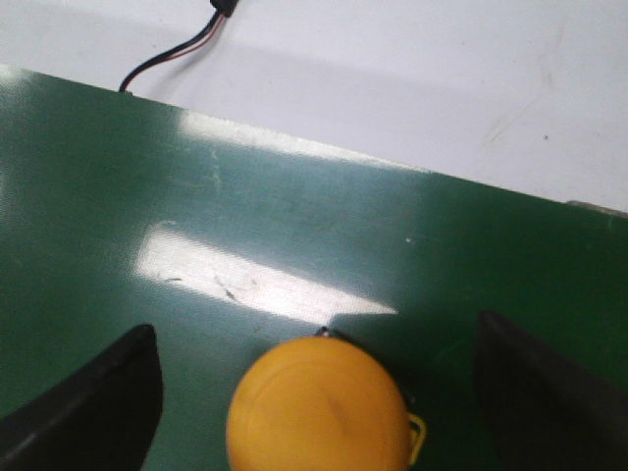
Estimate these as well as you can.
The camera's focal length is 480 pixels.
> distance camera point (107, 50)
29.9cm from the camera.
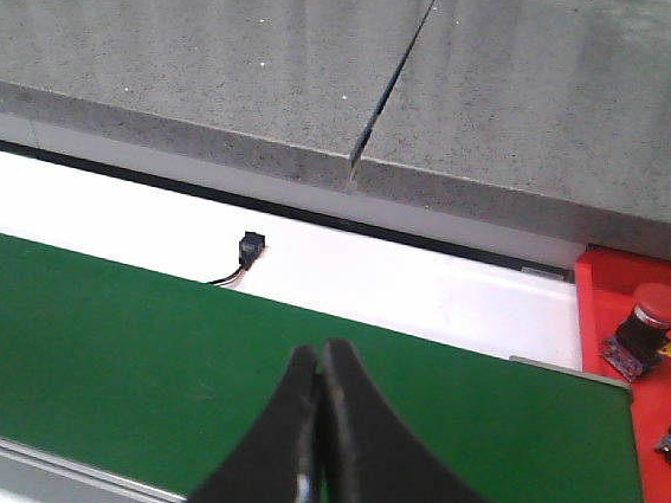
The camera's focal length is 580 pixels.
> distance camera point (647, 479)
41.6cm from the camera.
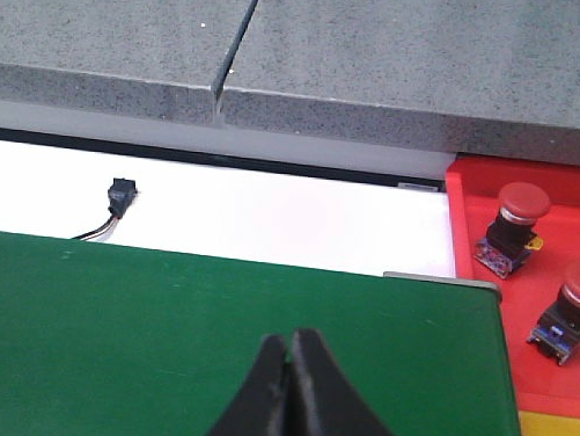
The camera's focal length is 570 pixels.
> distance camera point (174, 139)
55.8cm from the camera.
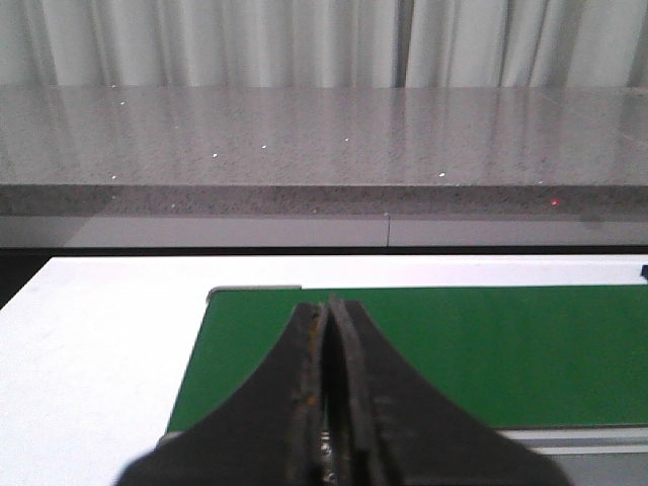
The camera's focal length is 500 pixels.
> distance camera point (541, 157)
66.4cm from the camera.
